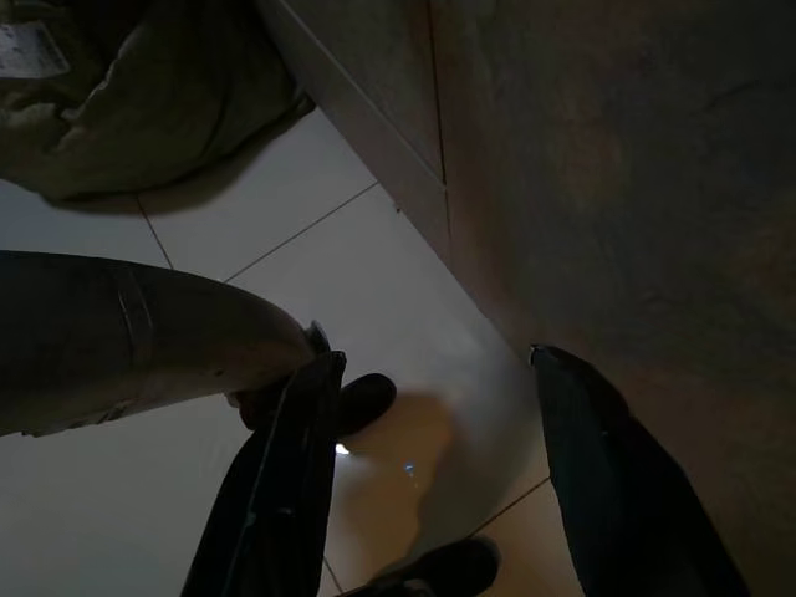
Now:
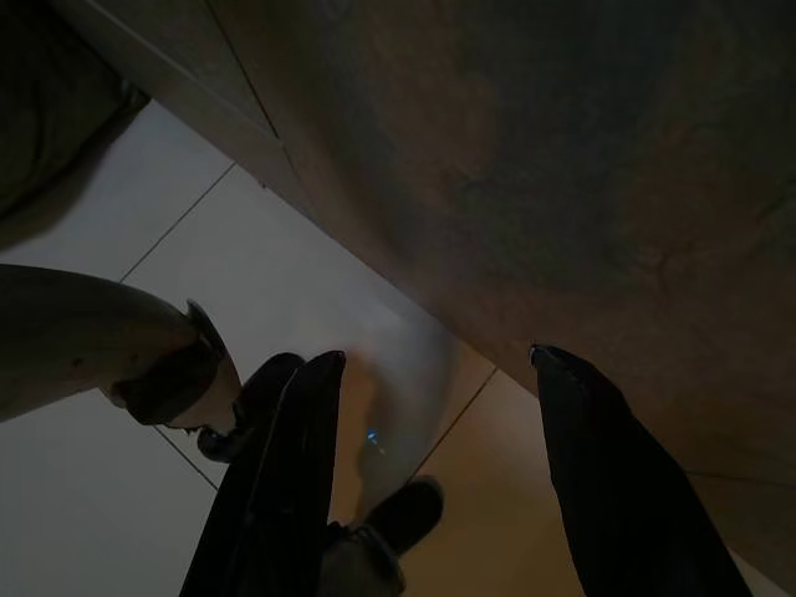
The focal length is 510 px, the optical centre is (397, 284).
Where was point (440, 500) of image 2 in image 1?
[495, 567]
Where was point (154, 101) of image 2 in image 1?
[319, 109]
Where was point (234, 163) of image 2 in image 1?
[377, 182]
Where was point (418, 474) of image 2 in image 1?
[478, 533]
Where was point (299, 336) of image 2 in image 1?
[395, 363]
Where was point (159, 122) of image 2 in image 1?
[319, 130]
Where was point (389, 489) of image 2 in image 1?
[445, 540]
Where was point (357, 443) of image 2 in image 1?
[423, 487]
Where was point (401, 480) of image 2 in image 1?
[458, 535]
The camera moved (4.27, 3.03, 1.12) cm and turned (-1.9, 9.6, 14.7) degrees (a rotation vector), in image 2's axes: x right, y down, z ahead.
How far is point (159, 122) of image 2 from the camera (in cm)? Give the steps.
In image 1: (319, 130)
Lens distortion: small
Without the rotation = (319, 130) rotated by (1.9, -9.6, -14.7) degrees = (186, 141)
Shift in x = 186 - 159 = 27 px
Pixels from centre = 186 - 397 = -211 px
Depth = (focal length · move right - pixels from centre · move ahead) / shift = (510 · 4.27 - (-211) · 1.12) / 27 = (2177.7 - (-236.32)) / 27 = 2414.02 / 27 = 89.4 cm
